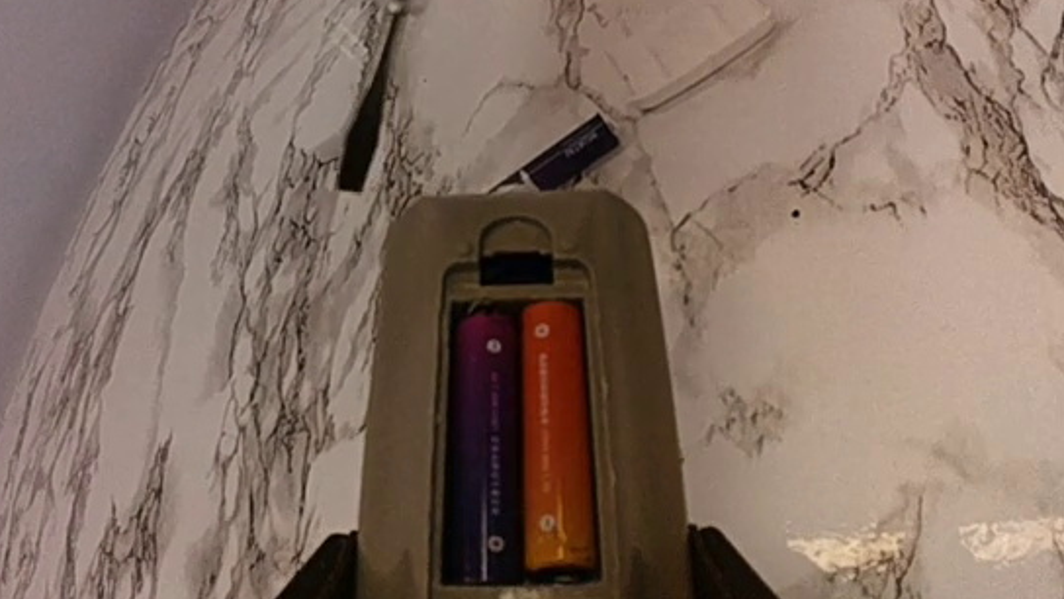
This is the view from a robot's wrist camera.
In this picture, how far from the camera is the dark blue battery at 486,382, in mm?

97 mm

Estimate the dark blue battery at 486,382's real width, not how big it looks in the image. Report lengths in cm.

1.0 cm

